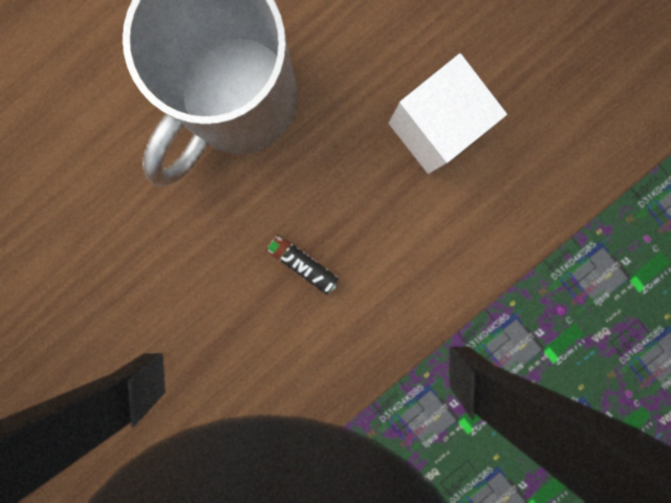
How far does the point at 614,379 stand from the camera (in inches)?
40.06

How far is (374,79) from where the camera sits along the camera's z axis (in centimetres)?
26.7

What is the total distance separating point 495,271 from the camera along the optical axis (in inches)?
10.80

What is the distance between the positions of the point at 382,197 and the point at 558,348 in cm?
95.7

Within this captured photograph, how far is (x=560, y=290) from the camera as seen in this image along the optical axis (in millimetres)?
1005

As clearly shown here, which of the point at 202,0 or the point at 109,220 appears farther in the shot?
the point at 109,220

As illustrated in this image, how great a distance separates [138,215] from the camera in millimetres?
268

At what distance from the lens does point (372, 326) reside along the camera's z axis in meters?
0.275

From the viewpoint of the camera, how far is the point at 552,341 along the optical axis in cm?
101.0

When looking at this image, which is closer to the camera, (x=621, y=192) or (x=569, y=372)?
(x=621, y=192)

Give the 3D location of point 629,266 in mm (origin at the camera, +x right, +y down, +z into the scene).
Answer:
(743, 38, 1005)

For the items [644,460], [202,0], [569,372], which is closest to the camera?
[644,460]

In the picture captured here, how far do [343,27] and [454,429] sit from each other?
1.009 meters

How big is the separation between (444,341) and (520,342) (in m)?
0.849

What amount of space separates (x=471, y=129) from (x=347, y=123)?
8.3 centimetres

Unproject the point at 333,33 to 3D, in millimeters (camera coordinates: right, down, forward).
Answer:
(-1, -146, 265)

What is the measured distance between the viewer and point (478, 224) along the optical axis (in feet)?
0.895
